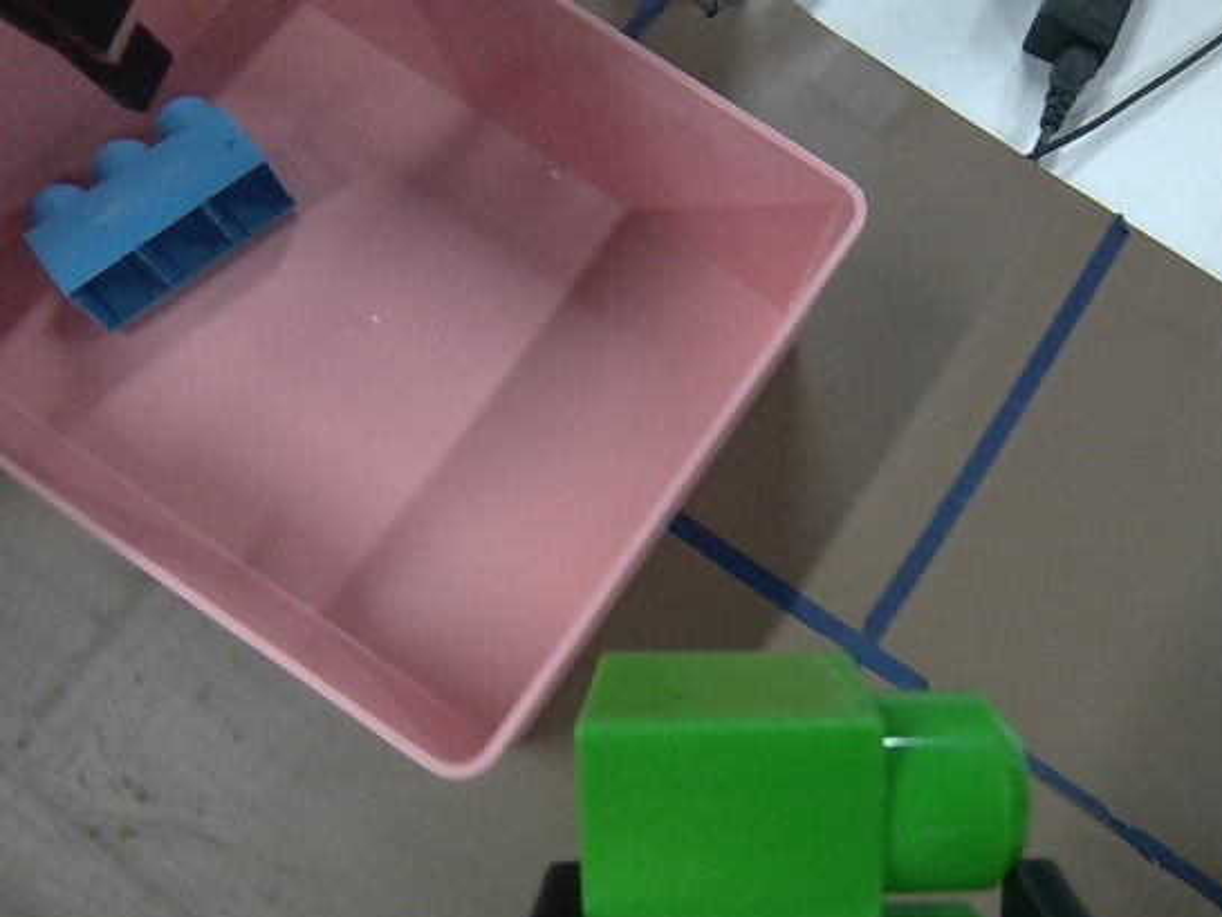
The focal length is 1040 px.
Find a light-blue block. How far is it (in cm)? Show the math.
Pixel: (176, 202)
Opposite edges: (52, 279), (252, 142)
Size in pixels = sqrt((252 - 52)^2 + (279 - 142)^2) = 242 px
Real size ≈ 9.6 cm
Distance from the camera = focal length * real size / size in pixels = 1040 * 9.6 / 242 = 41.3 cm
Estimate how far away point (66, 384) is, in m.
0.434
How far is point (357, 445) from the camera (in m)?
0.438
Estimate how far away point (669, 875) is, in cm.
12.8
